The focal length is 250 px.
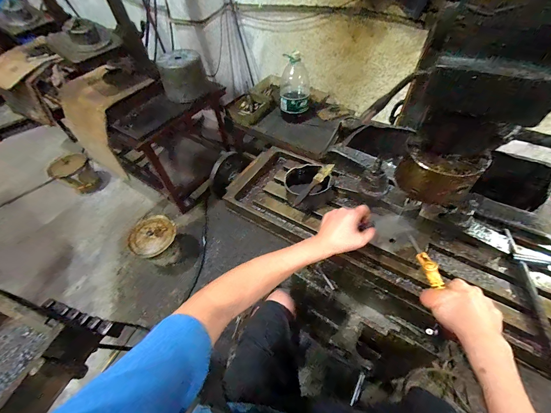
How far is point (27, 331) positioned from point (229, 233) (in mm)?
1033

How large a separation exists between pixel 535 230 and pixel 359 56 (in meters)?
1.380

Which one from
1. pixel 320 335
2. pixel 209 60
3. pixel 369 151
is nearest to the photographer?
pixel 320 335

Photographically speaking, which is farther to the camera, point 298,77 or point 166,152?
point 166,152

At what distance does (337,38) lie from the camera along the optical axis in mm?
1516

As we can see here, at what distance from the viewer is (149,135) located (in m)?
1.325

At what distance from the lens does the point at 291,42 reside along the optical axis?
1726mm

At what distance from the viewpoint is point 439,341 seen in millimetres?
604

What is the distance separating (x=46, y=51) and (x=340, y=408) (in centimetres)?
242.4

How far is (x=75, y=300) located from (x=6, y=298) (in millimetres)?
927

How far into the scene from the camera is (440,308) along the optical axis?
36.3cm

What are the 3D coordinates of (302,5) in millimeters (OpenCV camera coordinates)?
(162, -1210, 1499)

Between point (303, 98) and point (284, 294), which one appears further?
point (303, 98)

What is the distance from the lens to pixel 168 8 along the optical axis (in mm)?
2077

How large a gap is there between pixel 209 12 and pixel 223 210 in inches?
54.77

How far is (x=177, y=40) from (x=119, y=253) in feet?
5.877

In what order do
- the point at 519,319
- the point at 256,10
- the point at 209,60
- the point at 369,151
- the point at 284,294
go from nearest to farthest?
1. the point at 519,319
2. the point at 284,294
3. the point at 369,151
4. the point at 256,10
5. the point at 209,60

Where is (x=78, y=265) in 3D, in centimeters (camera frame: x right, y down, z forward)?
(-129.3, 38.8, 163.9)

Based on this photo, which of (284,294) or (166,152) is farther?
(166,152)

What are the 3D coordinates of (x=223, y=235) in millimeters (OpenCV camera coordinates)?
(-332, 184, 1583)

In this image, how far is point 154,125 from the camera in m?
1.403

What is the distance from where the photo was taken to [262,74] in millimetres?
2018

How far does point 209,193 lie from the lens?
1758 millimetres
